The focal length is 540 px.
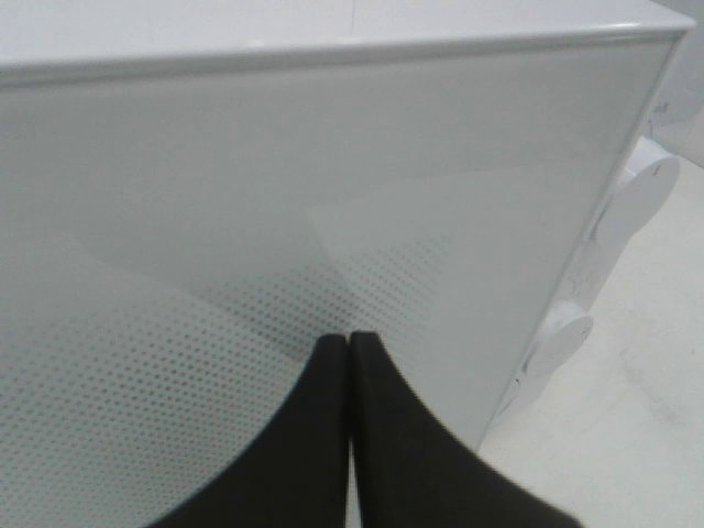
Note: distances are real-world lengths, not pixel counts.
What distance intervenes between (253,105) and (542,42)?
5.8 cm

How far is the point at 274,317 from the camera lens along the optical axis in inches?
4.53

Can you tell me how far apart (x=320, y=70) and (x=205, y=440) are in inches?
3.46

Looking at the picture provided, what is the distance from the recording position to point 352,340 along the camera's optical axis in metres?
0.113

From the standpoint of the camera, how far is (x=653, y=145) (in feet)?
0.589

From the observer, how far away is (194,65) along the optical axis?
0.263ft

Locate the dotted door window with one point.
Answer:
(237, 336)

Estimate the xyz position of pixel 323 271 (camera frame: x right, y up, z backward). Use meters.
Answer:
(-0.006, -0.007, -0.115)

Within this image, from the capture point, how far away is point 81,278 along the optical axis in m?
0.090

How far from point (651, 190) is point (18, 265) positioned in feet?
0.601

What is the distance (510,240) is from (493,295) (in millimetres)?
19

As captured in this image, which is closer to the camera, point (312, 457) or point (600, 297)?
point (312, 457)

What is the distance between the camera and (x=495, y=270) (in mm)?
145

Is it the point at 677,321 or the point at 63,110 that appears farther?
the point at 677,321

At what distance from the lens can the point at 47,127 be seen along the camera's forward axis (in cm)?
7.6

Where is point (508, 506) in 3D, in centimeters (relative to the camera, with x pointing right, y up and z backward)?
(1.7, -2.9, -6.0)

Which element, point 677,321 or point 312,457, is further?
point 677,321

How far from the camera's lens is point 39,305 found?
89mm
